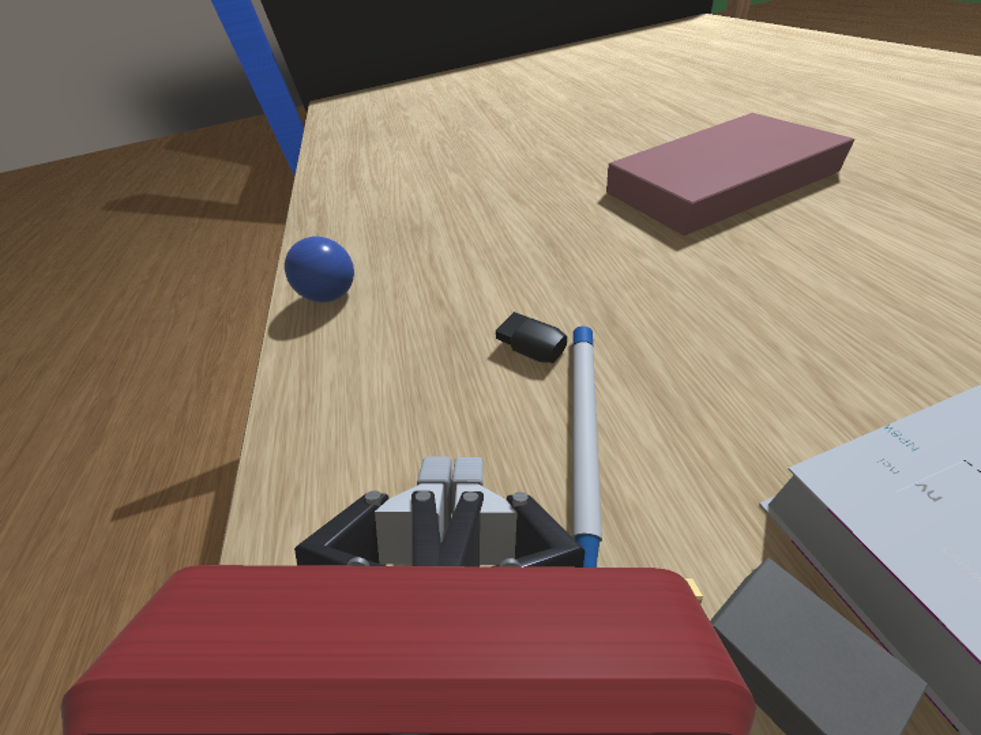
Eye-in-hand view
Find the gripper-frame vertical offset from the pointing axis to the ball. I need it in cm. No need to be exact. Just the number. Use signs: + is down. -7
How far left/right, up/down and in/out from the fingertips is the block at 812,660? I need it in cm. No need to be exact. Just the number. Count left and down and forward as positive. -9, 1, -6
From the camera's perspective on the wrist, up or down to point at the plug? up
